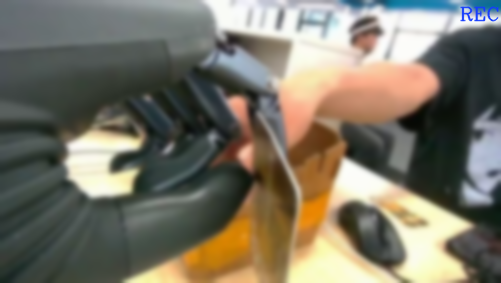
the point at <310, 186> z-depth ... 25.7cm
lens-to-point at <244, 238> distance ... 24.3cm
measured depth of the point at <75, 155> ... 40.1cm
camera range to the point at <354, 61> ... 57.0cm
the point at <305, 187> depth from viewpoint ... 25.4cm
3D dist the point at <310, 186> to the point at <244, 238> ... 7.9cm
